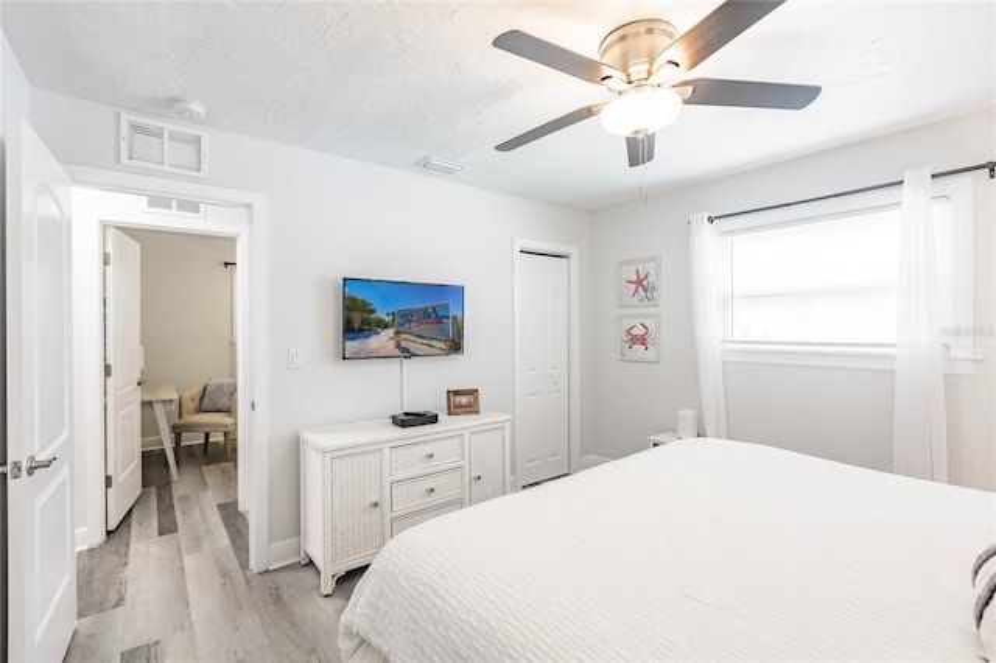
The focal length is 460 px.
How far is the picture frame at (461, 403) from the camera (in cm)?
326.2
